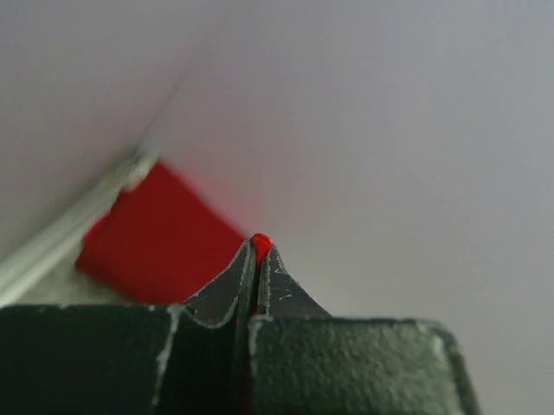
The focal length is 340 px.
In this photo, of the spot at pixel (344, 33) and the spot at pixel (445, 305), the more distant one is the spot at pixel (445, 305).
Measured from the camera, the spot at pixel (549, 204) is 49cm away.
The scene depth at the spot at pixel (235, 273) is 10cm.
The spot at pixel (394, 275) and the spot at pixel (549, 204) sit about 28cm from each other.
The depth of the spot at pixel (521, 194) is 49cm.
